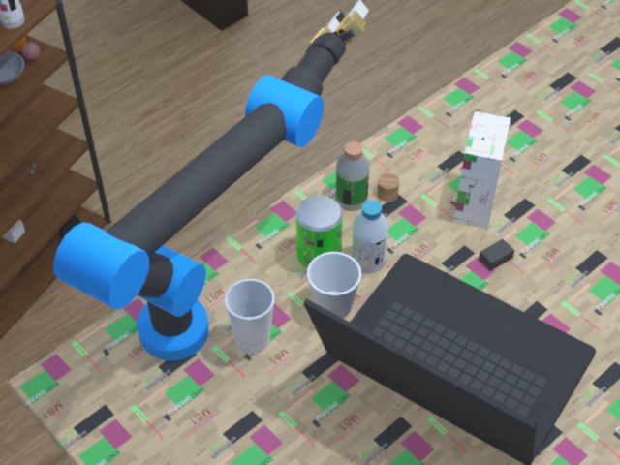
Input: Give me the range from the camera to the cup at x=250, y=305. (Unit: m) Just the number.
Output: 1.61
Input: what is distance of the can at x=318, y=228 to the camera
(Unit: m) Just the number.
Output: 1.64
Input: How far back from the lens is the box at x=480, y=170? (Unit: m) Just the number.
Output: 1.67
